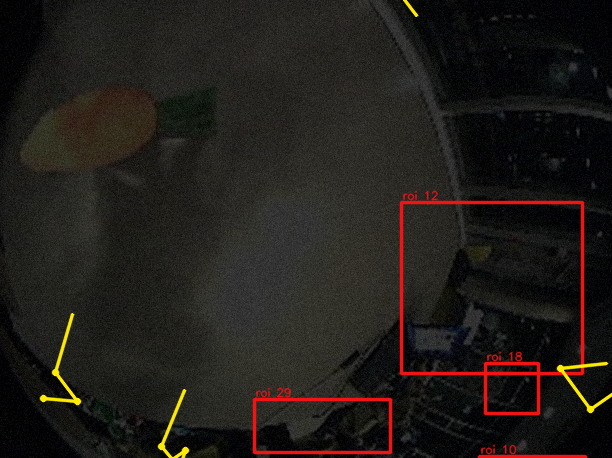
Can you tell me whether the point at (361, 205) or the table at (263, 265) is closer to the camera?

table at (263, 265)

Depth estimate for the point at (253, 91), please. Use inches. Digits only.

7.0

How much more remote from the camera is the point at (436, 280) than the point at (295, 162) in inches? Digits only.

21.0

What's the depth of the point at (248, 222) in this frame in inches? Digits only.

8.6

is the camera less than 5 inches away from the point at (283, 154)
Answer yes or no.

No.

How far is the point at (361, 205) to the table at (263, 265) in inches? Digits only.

7.9

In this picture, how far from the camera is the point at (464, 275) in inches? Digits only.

66.3

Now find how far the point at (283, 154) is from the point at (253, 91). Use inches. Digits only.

3.4

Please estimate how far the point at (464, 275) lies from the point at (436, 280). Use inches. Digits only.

59.0

